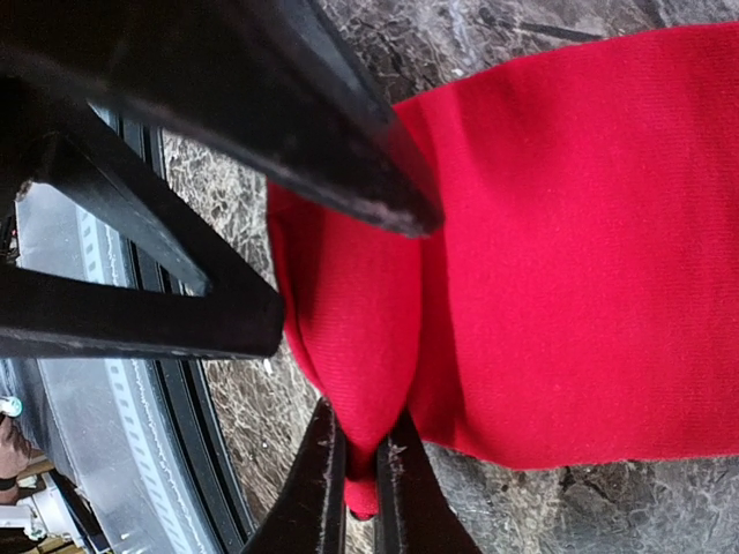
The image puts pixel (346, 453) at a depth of 71 mm.
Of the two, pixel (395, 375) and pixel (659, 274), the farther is pixel (395, 375).
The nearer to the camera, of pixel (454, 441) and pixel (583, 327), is pixel (583, 327).
